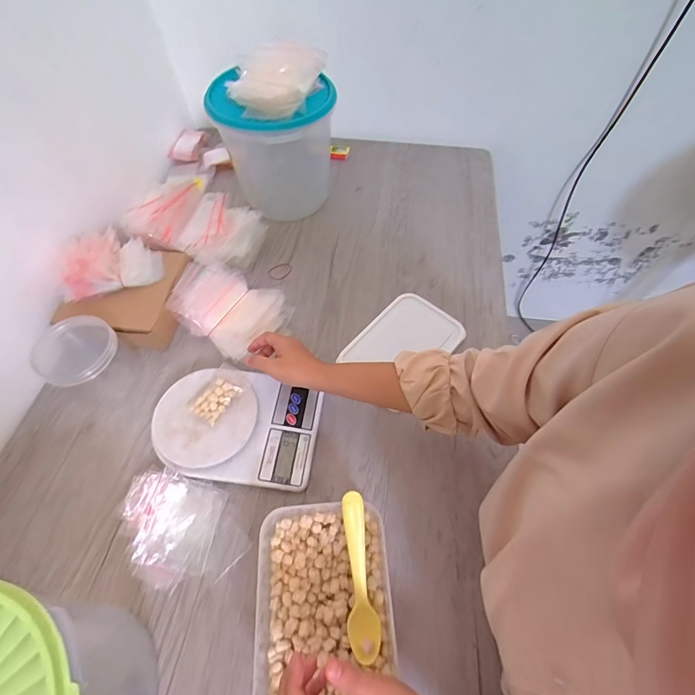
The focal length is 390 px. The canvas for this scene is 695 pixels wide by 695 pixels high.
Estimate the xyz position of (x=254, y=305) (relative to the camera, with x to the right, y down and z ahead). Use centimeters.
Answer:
(-14.5, -6.6, 60.8)

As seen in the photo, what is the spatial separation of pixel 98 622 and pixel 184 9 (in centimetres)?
96.7

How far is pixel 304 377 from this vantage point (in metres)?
0.470

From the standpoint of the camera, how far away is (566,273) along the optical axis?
1218mm

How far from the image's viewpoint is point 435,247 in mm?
691

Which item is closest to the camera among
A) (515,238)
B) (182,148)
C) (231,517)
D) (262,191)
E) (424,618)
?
(424,618)

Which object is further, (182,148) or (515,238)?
(515,238)

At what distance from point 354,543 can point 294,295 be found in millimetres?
395

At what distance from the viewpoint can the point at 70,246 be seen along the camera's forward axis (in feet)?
1.791

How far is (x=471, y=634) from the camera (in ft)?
1.362

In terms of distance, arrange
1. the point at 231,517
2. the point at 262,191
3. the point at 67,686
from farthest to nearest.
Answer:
1. the point at 262,191
2. the point at 231,517
3. the point at 67,686

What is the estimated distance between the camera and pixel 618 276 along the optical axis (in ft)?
3.990

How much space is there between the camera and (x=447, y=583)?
0.437 m

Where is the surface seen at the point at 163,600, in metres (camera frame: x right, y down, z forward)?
(-0.206, 0.283, 0.443)

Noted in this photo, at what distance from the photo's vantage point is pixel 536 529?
26.5cm

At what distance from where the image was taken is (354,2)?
53.9 centimetres

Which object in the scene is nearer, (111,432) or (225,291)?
(111,432)

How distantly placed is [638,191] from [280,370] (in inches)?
40.88

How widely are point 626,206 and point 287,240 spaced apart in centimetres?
90.2

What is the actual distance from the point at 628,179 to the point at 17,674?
137.1 centimetres

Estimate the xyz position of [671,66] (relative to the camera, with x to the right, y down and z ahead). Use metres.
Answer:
(0.609, -0.527, 0.706)

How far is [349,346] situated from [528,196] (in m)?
0.782
